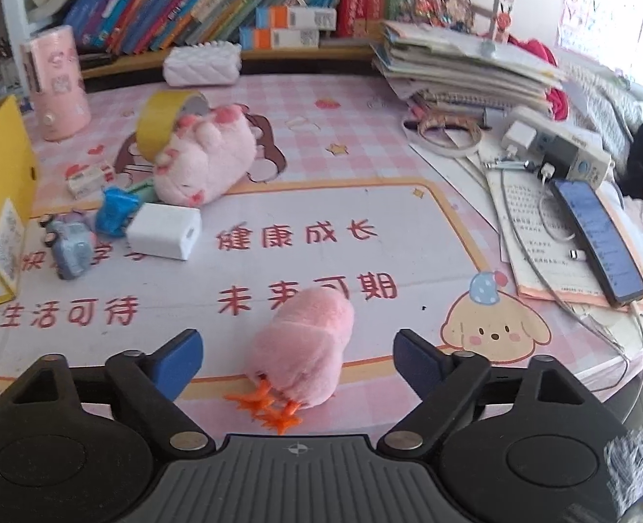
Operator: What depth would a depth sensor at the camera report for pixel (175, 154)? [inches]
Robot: ~11.1 inches.
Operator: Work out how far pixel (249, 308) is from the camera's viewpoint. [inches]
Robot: ~10.0 inches.
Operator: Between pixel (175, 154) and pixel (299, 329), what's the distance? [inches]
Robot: ~7.7 inches.
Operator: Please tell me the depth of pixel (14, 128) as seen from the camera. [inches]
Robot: ~10.8 inches.
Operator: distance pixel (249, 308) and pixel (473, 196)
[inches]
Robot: ~10.5 inches.
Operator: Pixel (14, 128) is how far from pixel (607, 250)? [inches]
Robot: ~25.6 inches.
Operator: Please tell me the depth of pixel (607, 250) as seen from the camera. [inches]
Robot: ~11.5 inches.
